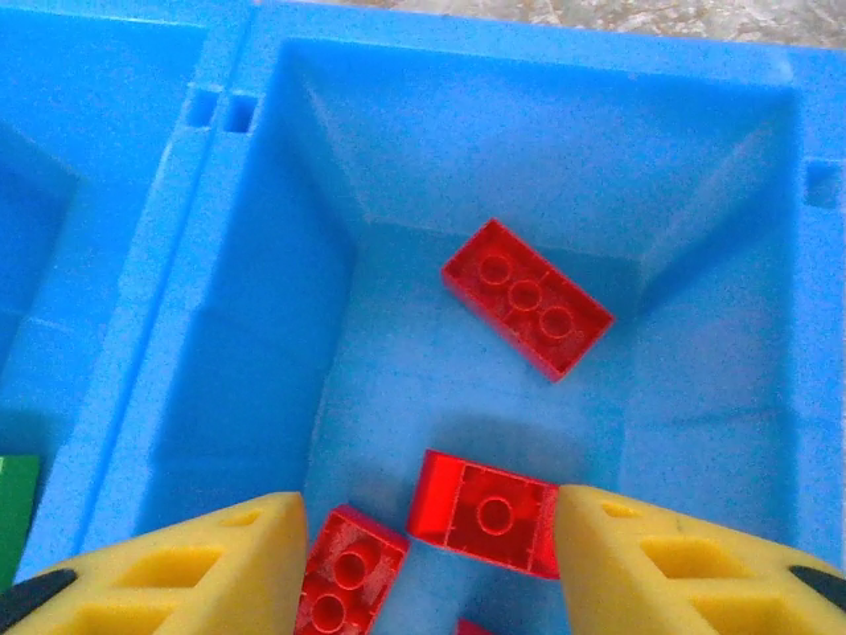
What's the move from fingertips to the blue bin at [233, 327], per gripper axis, in cm? Positive means right and down and forward.
Answer: [-5.2, -1.1, 5.4]
left or right of the jaws: the green lego
Answer: left
How far forward is the green lego, measured from the fingertips along where the gripper points, in cm?
Answer: 9.7
